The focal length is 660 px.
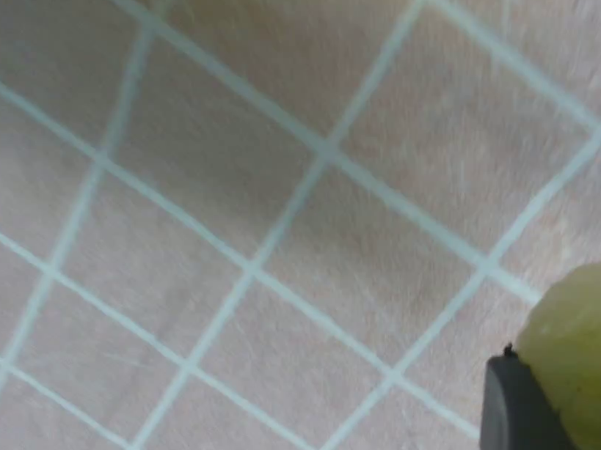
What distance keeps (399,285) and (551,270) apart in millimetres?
40

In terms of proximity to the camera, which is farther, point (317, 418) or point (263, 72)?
point (317, 418)

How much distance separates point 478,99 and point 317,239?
0.183ft

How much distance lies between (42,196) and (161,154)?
1.59 inches

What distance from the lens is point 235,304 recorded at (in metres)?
0.20

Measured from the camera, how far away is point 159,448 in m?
0.22

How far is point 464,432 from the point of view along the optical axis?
19.4cm

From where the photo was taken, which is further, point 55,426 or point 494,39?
point 55,426

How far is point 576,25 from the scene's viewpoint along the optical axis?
14.7 cm

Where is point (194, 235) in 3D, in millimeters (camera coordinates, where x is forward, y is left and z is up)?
(189, 30, -3)

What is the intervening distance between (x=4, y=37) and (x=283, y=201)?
84 millimetres

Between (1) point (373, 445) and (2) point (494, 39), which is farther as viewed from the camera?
(1) point (373, 445)

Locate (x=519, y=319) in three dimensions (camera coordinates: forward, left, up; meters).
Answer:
(0.177, -0.059, -0.026)

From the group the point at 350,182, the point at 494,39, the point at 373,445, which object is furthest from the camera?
the point at 373,445

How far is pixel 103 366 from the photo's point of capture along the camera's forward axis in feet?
0.70

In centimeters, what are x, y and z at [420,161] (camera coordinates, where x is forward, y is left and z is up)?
(16.7, -3.0, 1.6)

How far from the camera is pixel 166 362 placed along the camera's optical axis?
8.20 inches

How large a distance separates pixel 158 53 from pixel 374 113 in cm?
5.7

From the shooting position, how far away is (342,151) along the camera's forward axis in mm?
170

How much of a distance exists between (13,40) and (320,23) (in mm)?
81

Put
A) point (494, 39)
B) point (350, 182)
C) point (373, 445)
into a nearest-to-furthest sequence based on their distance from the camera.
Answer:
1. point (494, 39)
2. point (350, 182)
3. point (373, 445)

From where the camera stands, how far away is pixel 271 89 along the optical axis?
168mm

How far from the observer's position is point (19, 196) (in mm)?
197
